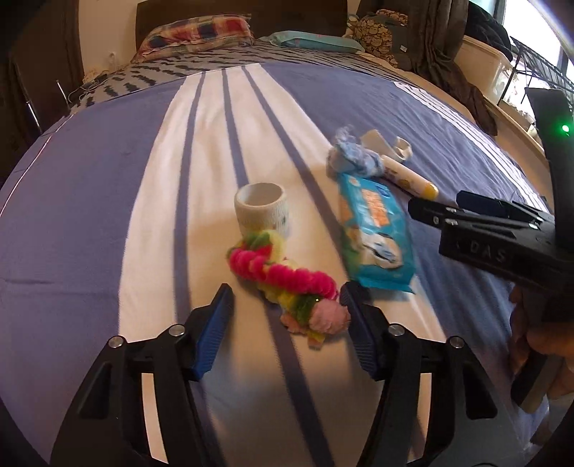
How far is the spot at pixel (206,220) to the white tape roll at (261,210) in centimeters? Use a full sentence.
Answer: Measured in 3D, the distance from the spot at pixel (206,220) to the white tape roll at (261,210) is 5 centimeters.
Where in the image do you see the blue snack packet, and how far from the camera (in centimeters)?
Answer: (373,236), 12 centimeters
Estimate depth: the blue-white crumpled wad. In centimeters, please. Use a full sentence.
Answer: From the viewpoint of this photo, the blue-white crumpled wad is 16 centimeters away.
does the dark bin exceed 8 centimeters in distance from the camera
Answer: I can't tell, because I don't see any dark bin.
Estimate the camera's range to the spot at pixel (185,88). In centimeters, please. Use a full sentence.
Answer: The spot at pixel (185,88) has a depth from the camera of 34 centimeters.
